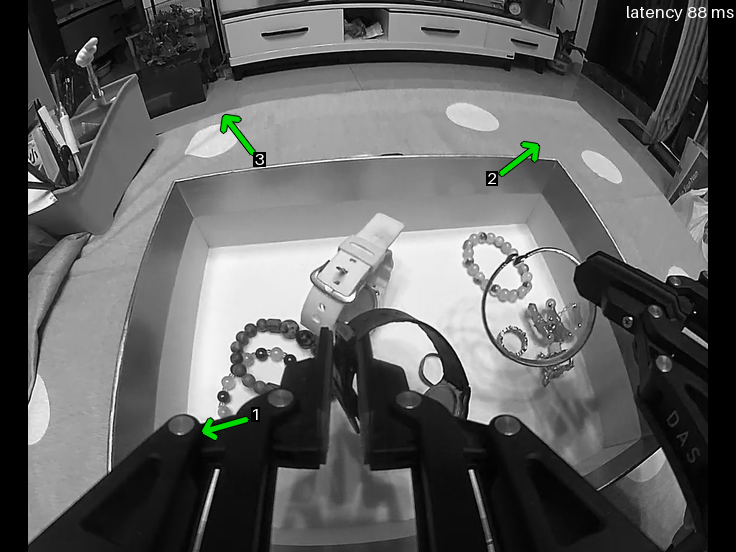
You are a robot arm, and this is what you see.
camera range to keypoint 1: 6.6 centimeters
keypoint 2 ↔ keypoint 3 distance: 39.1 centimeters
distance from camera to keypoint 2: 33.4 centimeters
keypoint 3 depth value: 33.7 centimeters
